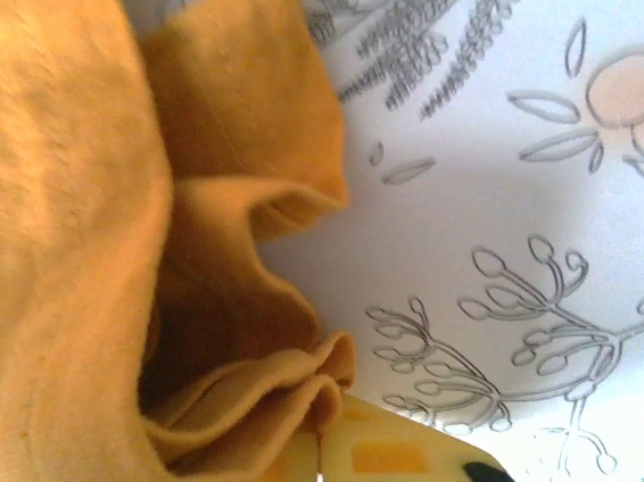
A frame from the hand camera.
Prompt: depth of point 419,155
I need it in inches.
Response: 2.9 in

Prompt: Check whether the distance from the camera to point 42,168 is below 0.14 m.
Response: Yes

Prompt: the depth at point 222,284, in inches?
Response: 3.0 in

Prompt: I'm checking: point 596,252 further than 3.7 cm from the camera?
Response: Yes

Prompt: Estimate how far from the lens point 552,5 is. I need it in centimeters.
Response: 6.3 cm

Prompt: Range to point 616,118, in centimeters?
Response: 6.5 cm

